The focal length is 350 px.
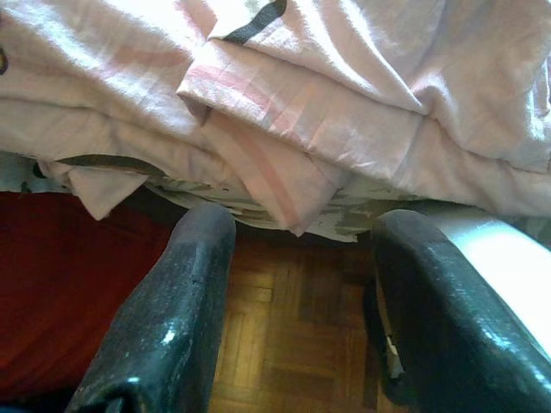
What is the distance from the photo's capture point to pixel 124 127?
0.27m

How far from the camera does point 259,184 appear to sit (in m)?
0.26

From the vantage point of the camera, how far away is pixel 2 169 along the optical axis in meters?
0.31

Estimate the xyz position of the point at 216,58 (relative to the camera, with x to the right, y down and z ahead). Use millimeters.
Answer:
(-38, -95, 222)

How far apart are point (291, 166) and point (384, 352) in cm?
47.9

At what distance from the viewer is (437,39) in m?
0.22

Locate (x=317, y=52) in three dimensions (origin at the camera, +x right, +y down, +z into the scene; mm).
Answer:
(25, -93, 208)

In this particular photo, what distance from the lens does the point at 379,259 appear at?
9.9cm

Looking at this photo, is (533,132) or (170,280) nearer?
(170,280)

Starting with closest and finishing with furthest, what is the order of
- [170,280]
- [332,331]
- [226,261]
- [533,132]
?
1. [170,280]
2. [226,261]
3. [533,132]
4. [332,331]

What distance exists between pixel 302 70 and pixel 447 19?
0.09 m

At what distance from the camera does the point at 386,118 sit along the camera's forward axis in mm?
230

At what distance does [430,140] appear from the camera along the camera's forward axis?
0.24m

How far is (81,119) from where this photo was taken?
0.26m

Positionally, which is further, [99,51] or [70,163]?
[70,163]

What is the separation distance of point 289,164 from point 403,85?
90mm

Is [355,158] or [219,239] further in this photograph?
[355,158]

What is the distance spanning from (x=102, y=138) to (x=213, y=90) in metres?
0.11

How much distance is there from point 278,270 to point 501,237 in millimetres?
480

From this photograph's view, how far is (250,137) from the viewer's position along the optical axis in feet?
0.81

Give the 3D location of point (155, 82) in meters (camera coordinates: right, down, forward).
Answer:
(-0.085, -0.087, 0.244)

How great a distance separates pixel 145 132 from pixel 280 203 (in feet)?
0.39

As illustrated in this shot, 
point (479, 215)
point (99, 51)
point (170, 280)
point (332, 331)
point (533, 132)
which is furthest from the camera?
point (332, 331)
